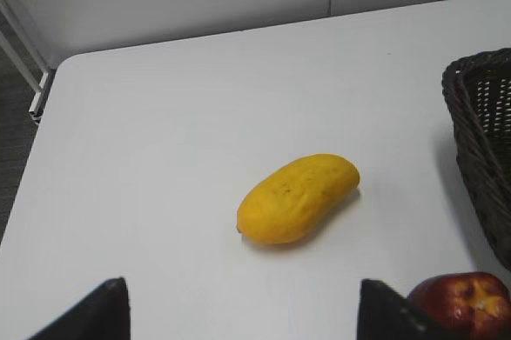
delta to the basket @ (477, 80) (gripper frame): right: 8.0 inches; up: 1.4 inches; forward: 10.9 inches
fingertips to the dark red apple along approach axis: 5.2 inches
the mango horizontal offset from tool tip: right: 1.8 inches
lateral correction for the dark red apple: right: 5.7 inches
remaining stroke from fingertips to the mango: 9.5 inches
